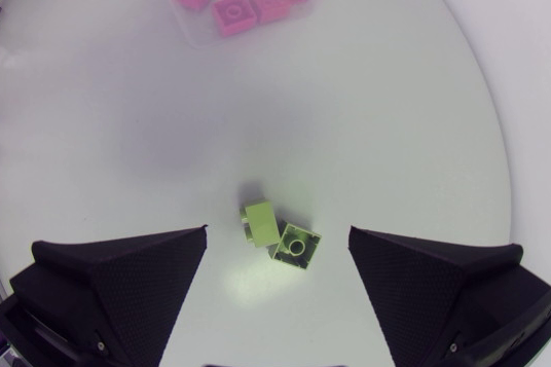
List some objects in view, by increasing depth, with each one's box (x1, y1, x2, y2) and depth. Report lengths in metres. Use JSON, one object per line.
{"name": "green toy brick", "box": [241, 200, 281, 247], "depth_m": 0.163}
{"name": "green toy brick", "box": [269, 223, 322, 269], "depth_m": 0.183}
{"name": "clear plastic container", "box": [170, 0, 315, 48], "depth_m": 0.187}
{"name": "pink toy brick", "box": [212, 0, 257, 37], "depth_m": 0.192}

